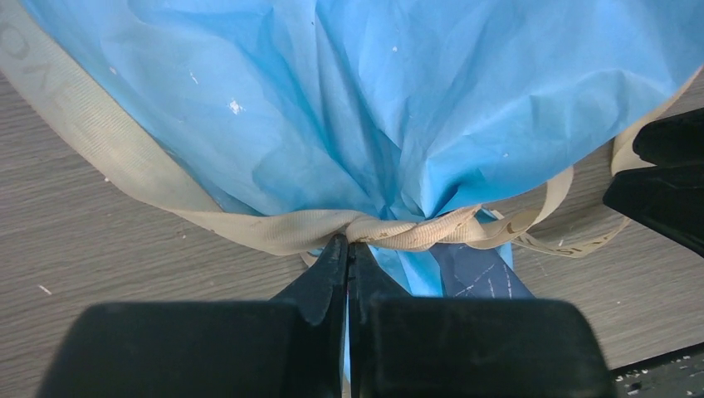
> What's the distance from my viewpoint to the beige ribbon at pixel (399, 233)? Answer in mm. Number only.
133
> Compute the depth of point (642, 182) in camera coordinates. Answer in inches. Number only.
4.3
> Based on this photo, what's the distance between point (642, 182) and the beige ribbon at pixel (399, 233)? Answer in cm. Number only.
7.8
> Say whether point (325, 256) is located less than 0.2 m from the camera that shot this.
yes
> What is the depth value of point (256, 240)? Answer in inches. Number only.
5.7
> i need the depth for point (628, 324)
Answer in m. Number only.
0.256
